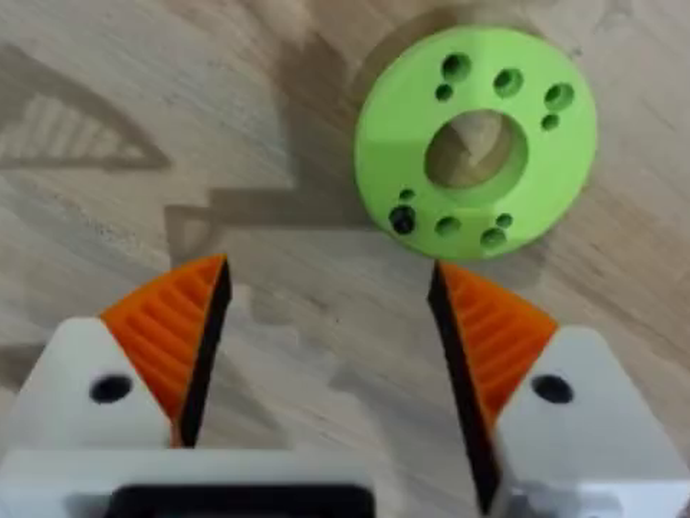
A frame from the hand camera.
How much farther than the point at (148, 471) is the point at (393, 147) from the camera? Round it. About 11 cm.
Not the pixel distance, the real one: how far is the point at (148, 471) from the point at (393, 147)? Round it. Estimated: 15 cm.
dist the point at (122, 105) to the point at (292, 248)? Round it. Approximately 9 cm.
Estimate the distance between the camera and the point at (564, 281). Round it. Roughly 26 cm from the viewpoint.
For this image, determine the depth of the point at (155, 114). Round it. Maybe 21 cm.
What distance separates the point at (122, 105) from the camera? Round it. Roughly 21 cm.
